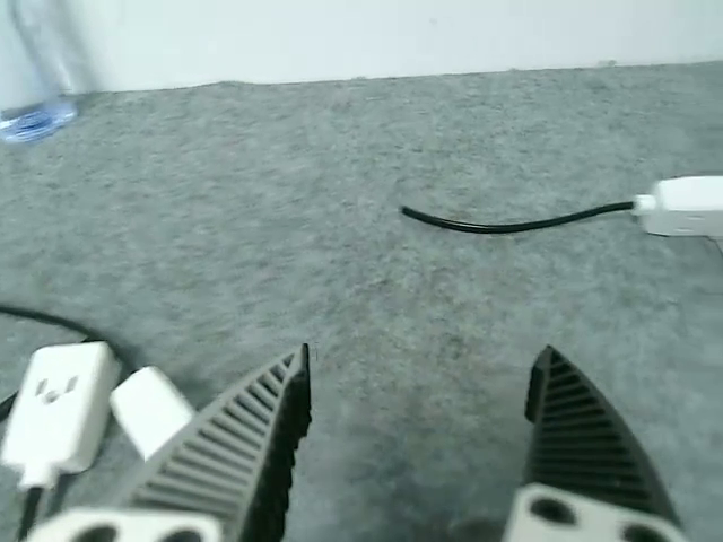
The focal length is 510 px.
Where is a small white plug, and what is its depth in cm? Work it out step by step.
Pixel: (59, 417)
Endpoints: (39, 486), (79, 344)
Size in pixels = √((79 - 39)² + (486 - 344)²) = 148 px
Actual size ≈ 5.7 cm
Depth = focal length × actual size / size in pixels = 510 × 5.7 / 148 = 19.6 cm
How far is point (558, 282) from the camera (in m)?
0.261
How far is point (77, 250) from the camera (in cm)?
28.9
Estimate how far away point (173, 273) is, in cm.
27.4
